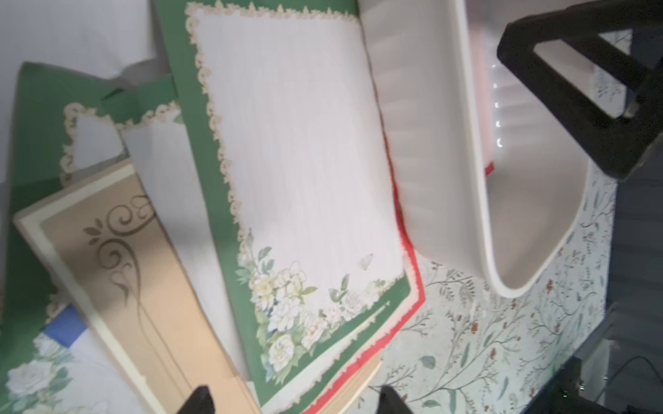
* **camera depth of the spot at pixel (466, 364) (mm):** 322
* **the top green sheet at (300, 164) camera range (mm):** 154
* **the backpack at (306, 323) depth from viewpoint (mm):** Not in the image
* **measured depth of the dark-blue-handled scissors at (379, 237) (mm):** Dark-blue-handled scissors not found
